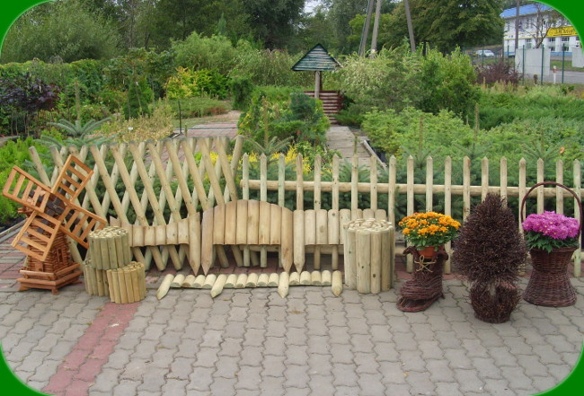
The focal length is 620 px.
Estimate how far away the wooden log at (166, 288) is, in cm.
648.4
